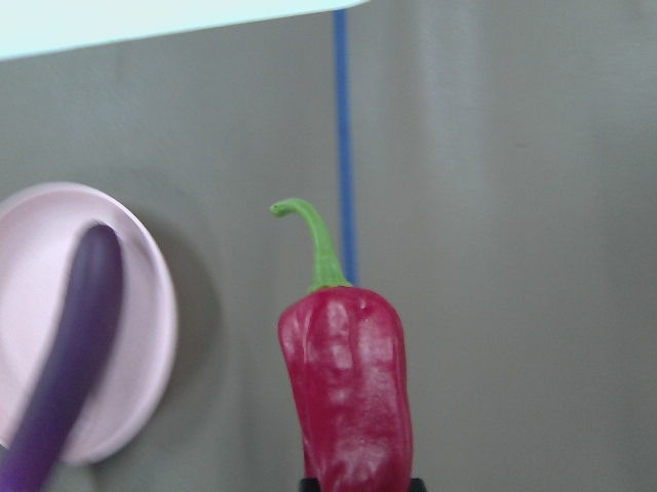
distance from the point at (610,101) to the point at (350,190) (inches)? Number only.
7.1
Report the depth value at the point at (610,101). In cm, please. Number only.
31.2
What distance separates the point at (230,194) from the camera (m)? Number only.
0.364
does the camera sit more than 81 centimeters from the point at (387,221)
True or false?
false
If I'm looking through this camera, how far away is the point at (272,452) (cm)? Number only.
33.3
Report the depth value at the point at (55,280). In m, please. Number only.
0.387
